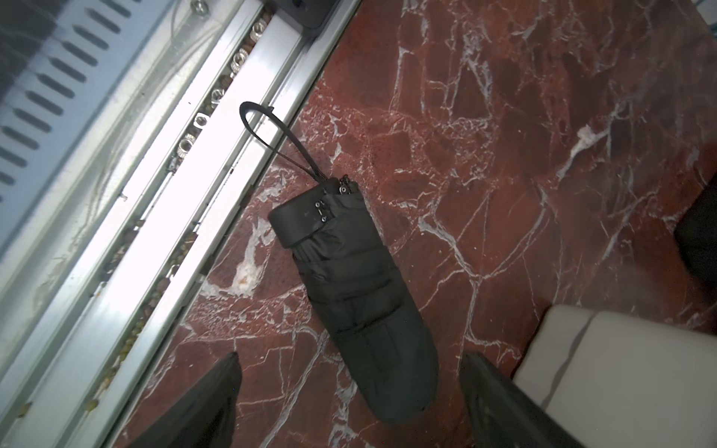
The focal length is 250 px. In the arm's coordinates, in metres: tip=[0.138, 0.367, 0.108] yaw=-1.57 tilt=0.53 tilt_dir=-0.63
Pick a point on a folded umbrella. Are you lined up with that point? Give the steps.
Folded umbrella: pixel (356, 295)
Spot straight below the gripper: (321, 304)
Gap right in the image ≈ 0.021 m
Gap up in the image ≈ 0.006 m
Image right, in the arm's axes = (cos(yaw), sin(yaw)) = (cos(-1.57), sin(-1.57)) = (0.001, -1.000)
Image up, in the arm's axes = (-sin(yaw), cos(yaw)) = (1.000, 0.001)
Move = gap right × image right + gap up × image up = 0.021 × (0.001, -1.000) + 0.006 × (1.000, 0.001) = (0.006, -0.021) m
Target = tip + move = (0.138, 0.367) + (0.006, -0.021) = (0.144, 0.346) m
Distance to move = √(0.006² + (-0.021)²) = 0.022 m
Lined up (within 0.02 m)? 0.022 ≥ 0.02, so no
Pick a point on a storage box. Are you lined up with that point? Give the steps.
Storage box: pixel (621, 368)
Spot straight below the gripper: (321, 304)
Gap right in the image ≈ 0.203 m
Gap up in the image ≈ -0.048 m
Image right, in the arm's axes = (cos(yaw), sin(yaw)) = (cos(-1.57), sin(-1.57)) = (0.001, -1.000)
Image up, in the arm's axes = (-sin(yaw), cos(yaw)) = (1.000, 0.001)
Move = gap right × image right + gap up × image up = 0.203 × (0.001, -1.000) + (-0.048) × (1.000, 0.001) = (-0.048, -0.203) m
Target = tip + move = (0.138, 0.367) + (-0.048, -0.203) = (0.090, 0.164) m
Distance to move = √((-0.048)² + (-0.203)²) = 0.209 m
Lined up (within 0.02 m)? 0.209 ≥ 0.02, so no
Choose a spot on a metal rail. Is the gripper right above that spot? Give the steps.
Metal rail: pixel (217, 163)
Spot straight below the gripper: (321, 304)
Gap right in the image ≈ -0.063 m
Gap up in the image ≈ 0.083 m
Image right, in the arm's axes = (cos(yaw), sin(yaw)) = (cos(-1.57), sin(-1.57)) = (0.001, -1.000)
Image up, in the arm's axes = (-sin(yaw), cos(yaw)) = (1.000, 0.001)
Move = gap right × image right + gap up × image up = -0.063 × (0.001, -1.000) + 0.083 × (1.000, 0.001) = (0.083, 0.063) m
Target = tip + move = (0.138, 0.367) + (0.083, 0.063) = (0.221, 0.430) m
Distance to move = √(0.083² + 0.063²) = 0.104 m
Lined up (within 0.02 m)? 0.104 ≥ 0.02, so no
